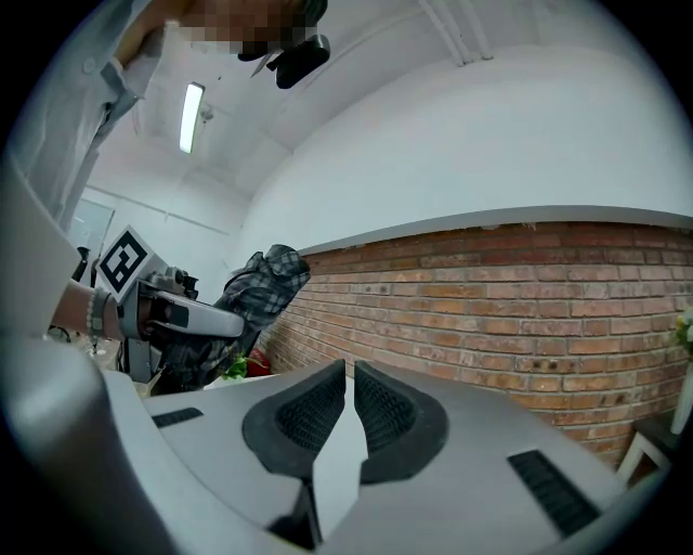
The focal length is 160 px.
Operator: Tell me the distance from the viewpoint to the spot at <259, 196>. (Unit: mm) Tell me briefly.
Robot: Looks like 2713 mm.
Operator: Please determine whether the spot at pixel <259, 284> is closer to the camera than the spot at <393, 208>. Reply YES or NO.
Robot: YES
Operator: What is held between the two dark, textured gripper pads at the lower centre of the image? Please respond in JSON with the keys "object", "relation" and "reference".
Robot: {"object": "flat, pale, blade-like item", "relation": "between", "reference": "two dark gripper pads"}
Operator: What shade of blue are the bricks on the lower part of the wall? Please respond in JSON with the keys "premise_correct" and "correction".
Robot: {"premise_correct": false, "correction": "The bricks are not blue; they are reddish-brown."}
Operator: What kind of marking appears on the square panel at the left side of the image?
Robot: A black-and-white fiducial marker pattern.
Operator: What's the depth to the spot at <478, 221>? (Unit: mm) Tell me briefly.
Robot: It's roughly 486 mm from the lens.
Operator: Camera distance of the spot at <448, 245>? (Unit: mm) Tell me briefly.
Robot: The depth is 613 mm.
